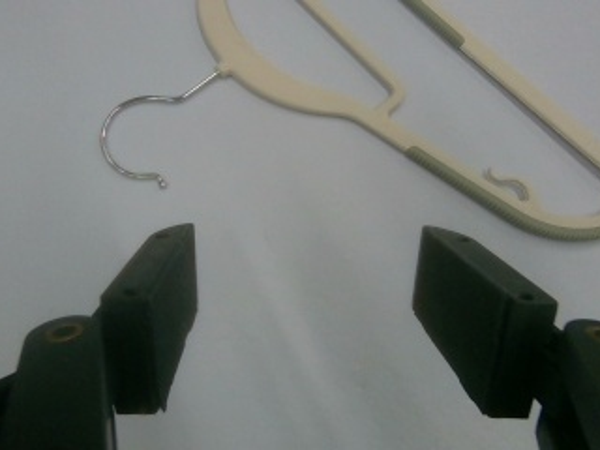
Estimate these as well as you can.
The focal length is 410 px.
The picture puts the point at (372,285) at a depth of 20.3 cm.
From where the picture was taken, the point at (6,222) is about 18.7 cm away.
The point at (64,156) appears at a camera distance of 19.9 cm.
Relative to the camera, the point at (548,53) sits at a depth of 25.9 cm.
